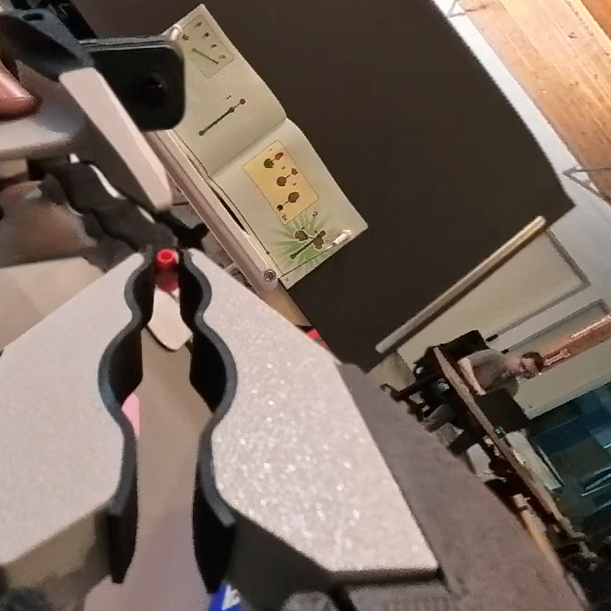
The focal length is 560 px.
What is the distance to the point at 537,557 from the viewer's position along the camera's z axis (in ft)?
0.24

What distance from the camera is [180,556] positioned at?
1.325 feet

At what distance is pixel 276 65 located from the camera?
0.55 metres

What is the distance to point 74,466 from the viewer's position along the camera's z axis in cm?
7.0

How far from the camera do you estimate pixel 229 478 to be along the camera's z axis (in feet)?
0.24

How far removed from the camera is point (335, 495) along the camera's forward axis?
0.07m
